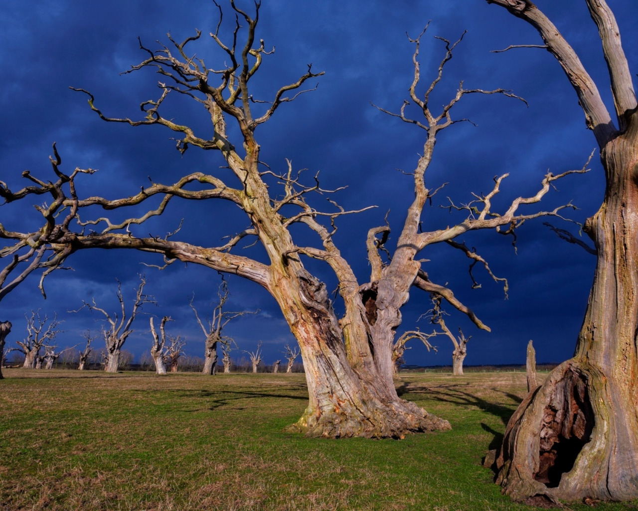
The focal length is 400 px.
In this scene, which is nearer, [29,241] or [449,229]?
[29,241]

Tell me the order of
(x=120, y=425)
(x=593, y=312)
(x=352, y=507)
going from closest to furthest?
(x=352, y=507)
(x=593, y=312)
(x=120, y=425)

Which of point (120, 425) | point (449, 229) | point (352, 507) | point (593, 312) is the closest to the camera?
point (352, 507)

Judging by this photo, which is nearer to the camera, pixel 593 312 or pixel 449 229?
pixel 593 312

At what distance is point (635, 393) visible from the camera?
6016 mm

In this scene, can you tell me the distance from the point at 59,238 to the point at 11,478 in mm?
6530

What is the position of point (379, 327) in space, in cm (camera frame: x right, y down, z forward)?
(193, 228, 1270)

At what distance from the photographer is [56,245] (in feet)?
39.3

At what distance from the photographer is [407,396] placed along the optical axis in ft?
65.5

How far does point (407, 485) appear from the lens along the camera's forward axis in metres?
6.09

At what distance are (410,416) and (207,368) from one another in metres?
34.4

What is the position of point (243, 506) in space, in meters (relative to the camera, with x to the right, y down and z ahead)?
(-0.93, 3.08, 4.89)

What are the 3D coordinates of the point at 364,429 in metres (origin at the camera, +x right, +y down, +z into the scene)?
(1.14, 4.40, 10.06)

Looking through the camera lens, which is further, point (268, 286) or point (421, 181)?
point (421, 181)

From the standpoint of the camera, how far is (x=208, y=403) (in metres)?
15.3

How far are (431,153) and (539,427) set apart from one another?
1078cm

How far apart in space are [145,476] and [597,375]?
7.08 metres

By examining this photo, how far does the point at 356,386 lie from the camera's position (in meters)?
10.4

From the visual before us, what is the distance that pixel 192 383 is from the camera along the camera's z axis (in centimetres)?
2455

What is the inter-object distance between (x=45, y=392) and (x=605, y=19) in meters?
20.9

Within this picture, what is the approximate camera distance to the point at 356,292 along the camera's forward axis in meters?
13.1

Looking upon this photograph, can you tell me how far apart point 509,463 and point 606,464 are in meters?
1.36

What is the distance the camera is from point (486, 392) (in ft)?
68.7
